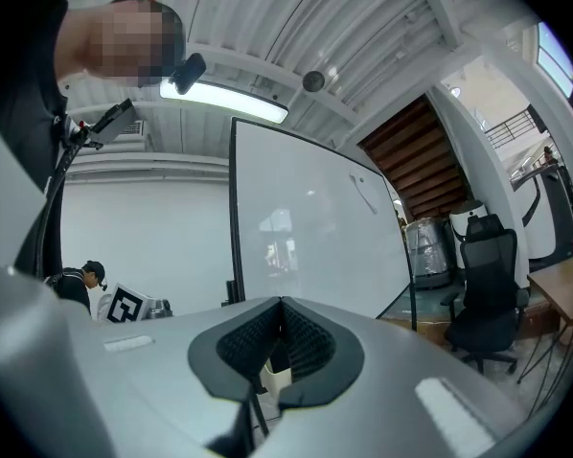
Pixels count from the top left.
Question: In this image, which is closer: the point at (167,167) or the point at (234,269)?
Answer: the point at (234,269)

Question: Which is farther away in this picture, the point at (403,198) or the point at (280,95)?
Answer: the point at (403,198)

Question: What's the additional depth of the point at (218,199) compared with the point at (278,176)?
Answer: 1.72 m

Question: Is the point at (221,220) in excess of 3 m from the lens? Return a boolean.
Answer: false

